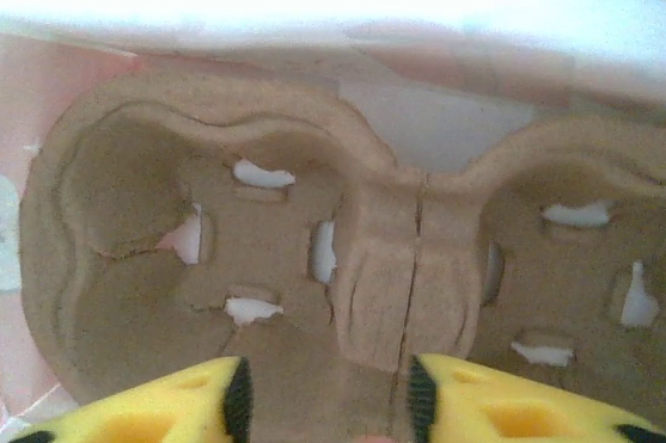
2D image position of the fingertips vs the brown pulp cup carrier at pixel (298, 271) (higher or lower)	lower
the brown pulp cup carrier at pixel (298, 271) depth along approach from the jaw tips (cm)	7.7
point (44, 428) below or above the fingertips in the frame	below
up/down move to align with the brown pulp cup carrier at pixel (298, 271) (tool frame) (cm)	down 2.6
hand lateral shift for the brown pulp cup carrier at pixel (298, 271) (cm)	left 1.1
